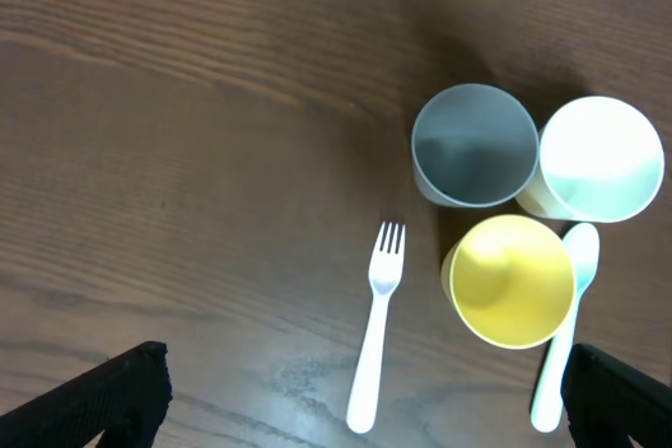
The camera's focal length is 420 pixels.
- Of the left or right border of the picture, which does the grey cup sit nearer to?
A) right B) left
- A) right
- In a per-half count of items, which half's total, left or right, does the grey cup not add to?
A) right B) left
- B) left
